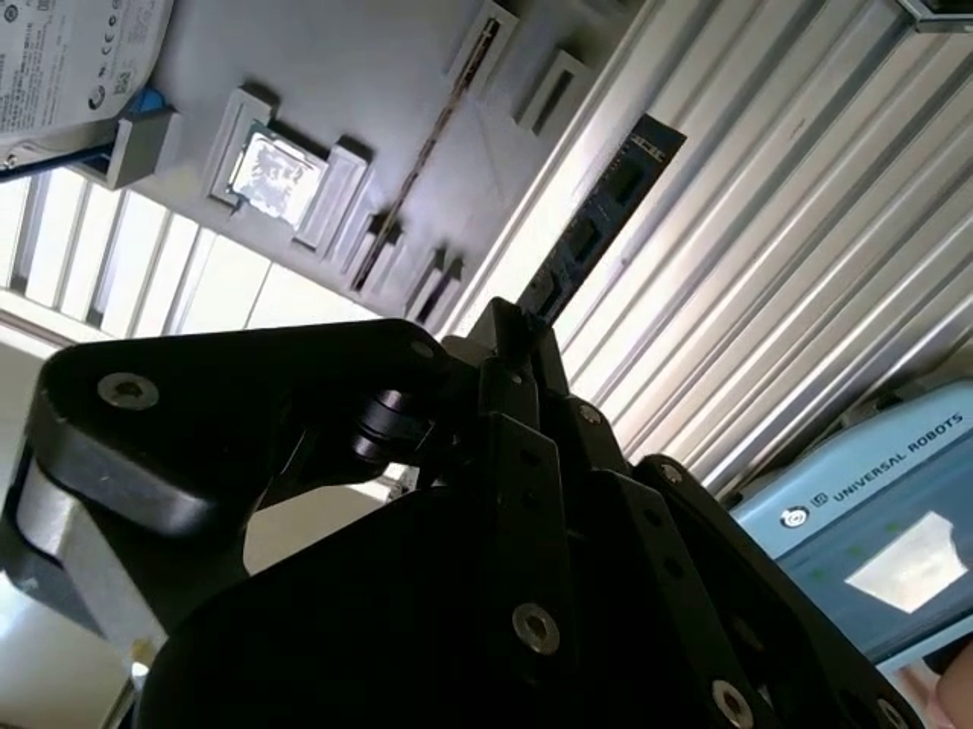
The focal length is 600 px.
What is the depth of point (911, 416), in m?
0.328
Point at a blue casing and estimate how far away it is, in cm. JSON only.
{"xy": [890, 518], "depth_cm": 36.6}
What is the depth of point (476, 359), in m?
0.124
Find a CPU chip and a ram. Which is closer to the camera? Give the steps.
CPU chip: at (282, 170), depth ≈ 27.7 cm
Ram: at (608, 205), depth ≈ 14.0 cm
Compare the depths: 14.0 < 27.7
Closer to the camera: ram
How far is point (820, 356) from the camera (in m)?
0.349
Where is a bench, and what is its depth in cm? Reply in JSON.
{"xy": [791, 228], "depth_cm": 31.1}
